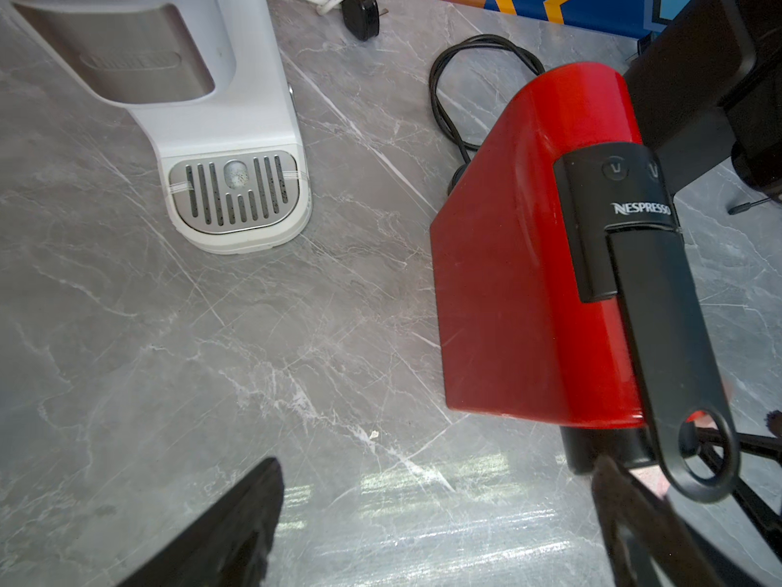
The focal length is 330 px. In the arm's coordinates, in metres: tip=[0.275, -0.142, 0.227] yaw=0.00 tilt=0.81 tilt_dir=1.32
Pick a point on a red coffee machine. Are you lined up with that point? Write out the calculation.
Red coffee machine: at (575, 343)
Going straight down, the gripper lands at: (379, 426)
Error right in the image: about 0.071 m
Error up in the image: about 0.042 m
Image right, in the arm's axes = (cos(yaw), sin(yaw)) = (cos(0.00), sin(0.00)) = (1.000, 0.000)
Image up, in the arm's axes = (-sin(yaw), cos(yaw)) = (0.000, 1.000)
Move = error right * image right + error up * image up = 0.071 * (1.000, 0.000) + 0.042 * (0.000, 1.000) = (0.071, 0.042) m
New position = tip + move = (0.275, -0.142) + (0.071, 0.042) = (0.346, -0.100) m
Distance to move = sqrt(0.071^2 + 0.042^2) = 0.082 m
Lined up (within 0.02 m)? 0.082 >= 0.02, so no
